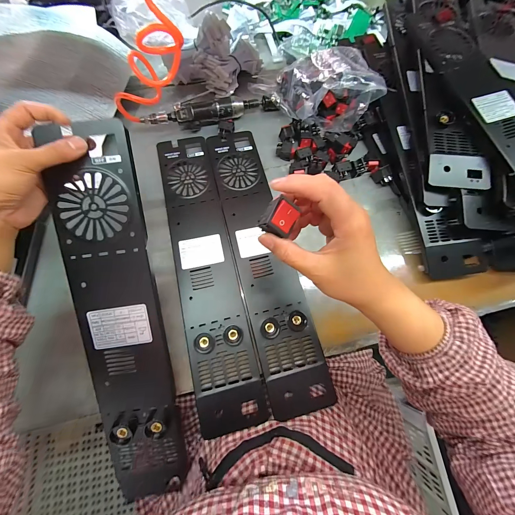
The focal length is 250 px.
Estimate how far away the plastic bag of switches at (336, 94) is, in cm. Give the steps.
Endpoints: (358, 50), (293, 118)
Physical size ≈ 18.1 cm
Size in the image = √((358 - 293)² + (118 - 50)²) = 94 px
Depth = focal length × physical size / size in the image = 250 × 18.1 / 94 = 48.1 cm
